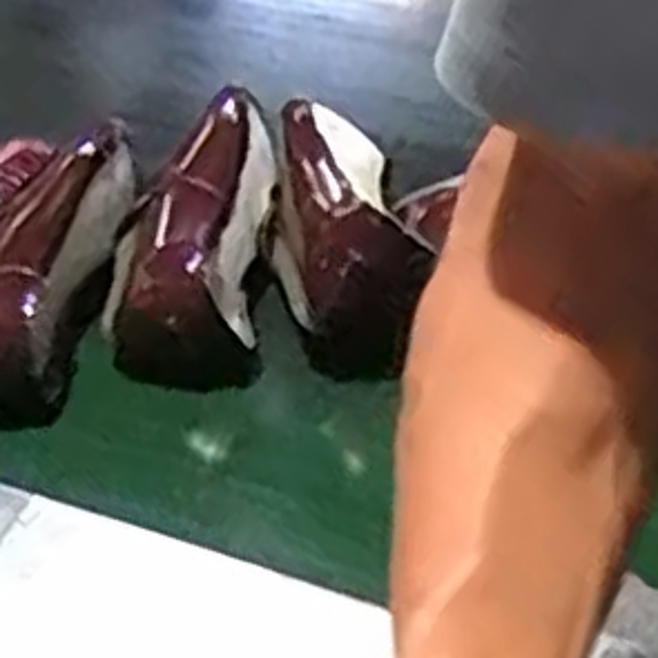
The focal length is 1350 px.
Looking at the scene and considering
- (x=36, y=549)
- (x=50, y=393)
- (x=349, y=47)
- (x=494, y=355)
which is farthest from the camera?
(x=349, y=47)

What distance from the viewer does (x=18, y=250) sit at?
0.86 m

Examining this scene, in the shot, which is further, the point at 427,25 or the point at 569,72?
the point at 427,25

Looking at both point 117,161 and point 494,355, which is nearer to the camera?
point 494,355

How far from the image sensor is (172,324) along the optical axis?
2.844 feet

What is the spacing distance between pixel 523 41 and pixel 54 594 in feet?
1.50

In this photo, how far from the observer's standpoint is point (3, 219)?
89.8 centimetres

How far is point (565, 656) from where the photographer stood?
367 millimetres

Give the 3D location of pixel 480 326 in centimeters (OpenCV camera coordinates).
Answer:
(4.6, -0.1, 40.8)

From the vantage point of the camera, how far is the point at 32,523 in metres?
0.74

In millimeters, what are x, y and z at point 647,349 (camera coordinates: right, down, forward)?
(98, 6, 412)

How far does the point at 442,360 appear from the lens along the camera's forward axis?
41.6 cm

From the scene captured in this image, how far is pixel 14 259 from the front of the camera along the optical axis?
859mm

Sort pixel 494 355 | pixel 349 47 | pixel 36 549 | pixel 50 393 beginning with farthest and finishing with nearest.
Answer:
1. pixel 349 47
2. pixel 50 393
3. pixel 36 549
4. pixel 494 355

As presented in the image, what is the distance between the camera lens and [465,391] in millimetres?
405

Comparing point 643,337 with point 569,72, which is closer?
point 569,72

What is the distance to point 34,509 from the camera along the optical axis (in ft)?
2.47

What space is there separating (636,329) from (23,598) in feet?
1.37

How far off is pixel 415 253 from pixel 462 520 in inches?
18.63

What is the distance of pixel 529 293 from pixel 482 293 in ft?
0.05

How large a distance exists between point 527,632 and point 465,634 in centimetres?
1.9

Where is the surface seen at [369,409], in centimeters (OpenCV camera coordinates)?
(2.5, 5.0, 83.6)

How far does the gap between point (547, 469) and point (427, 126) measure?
28.14 inches
